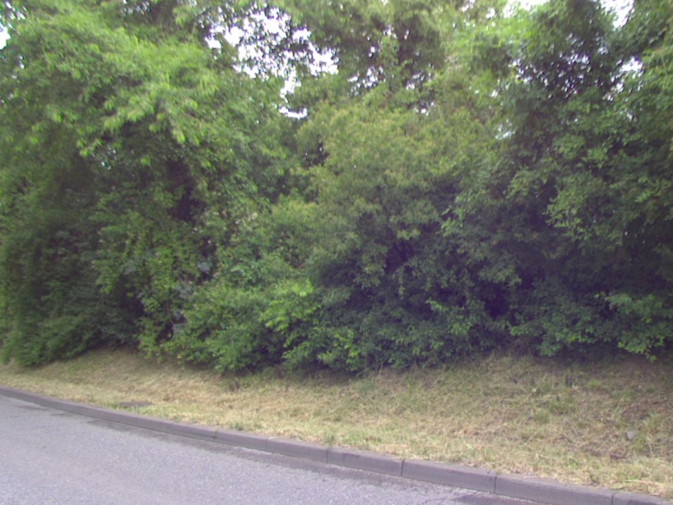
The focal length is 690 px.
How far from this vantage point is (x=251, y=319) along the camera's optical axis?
1198 centimetres

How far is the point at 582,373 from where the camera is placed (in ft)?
25.1

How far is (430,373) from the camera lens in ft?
29.7

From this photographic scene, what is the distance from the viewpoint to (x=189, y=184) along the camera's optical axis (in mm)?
15377

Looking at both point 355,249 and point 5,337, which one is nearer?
point 355,249

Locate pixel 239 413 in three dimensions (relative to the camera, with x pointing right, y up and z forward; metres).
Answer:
(-1.38, -2.26, 9.93)

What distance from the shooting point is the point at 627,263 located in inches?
297

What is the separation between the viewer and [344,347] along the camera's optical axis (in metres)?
10.1

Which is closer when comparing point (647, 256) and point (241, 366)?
point (647, 256)

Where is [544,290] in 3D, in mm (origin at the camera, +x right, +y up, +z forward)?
(2526, -447, 8207)

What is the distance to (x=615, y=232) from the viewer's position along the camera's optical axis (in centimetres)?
697

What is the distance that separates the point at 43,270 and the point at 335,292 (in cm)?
1146

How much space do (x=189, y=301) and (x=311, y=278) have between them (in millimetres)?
2396

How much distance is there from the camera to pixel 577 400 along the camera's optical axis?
7229mm

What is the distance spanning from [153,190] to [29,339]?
919cm

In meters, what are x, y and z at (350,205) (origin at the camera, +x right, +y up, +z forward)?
(0.20, 0.59, 9.17)

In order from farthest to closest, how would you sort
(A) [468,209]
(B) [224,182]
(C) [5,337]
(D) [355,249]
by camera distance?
(C) [5,337], (B) [224,182], (D) [355,249], (A) [468,209]

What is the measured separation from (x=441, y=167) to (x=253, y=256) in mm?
5472

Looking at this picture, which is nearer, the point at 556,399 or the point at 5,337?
the point at 556,399

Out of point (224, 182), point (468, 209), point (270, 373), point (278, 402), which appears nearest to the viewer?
point (468, 209)

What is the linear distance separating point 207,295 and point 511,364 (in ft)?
21.3

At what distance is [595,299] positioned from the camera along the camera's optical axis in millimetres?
8189

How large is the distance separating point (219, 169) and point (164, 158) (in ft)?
3.65
